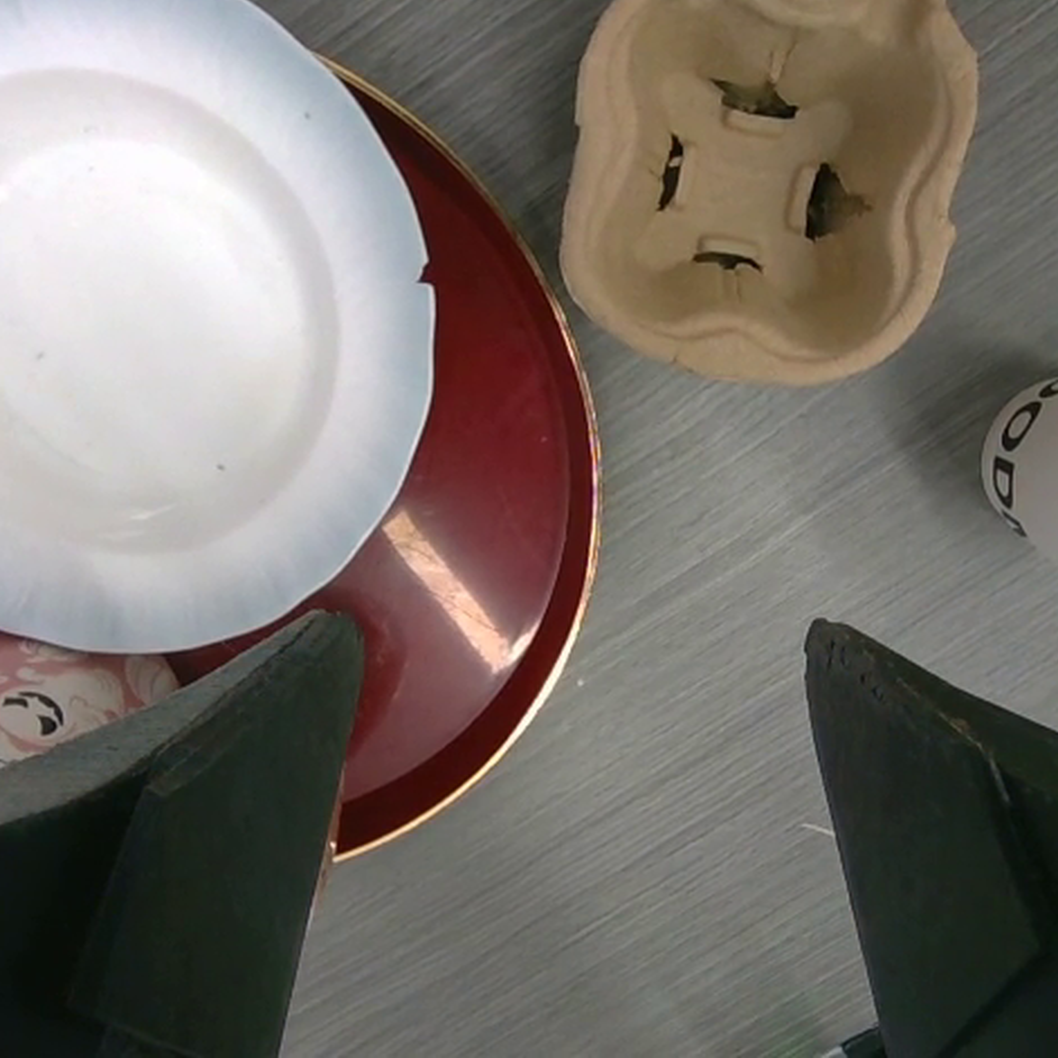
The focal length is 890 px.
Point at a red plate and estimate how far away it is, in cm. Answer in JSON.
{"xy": [497, 520], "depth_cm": 32.3}
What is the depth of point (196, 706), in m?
0.10
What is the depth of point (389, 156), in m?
0.25
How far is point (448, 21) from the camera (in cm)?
28.5
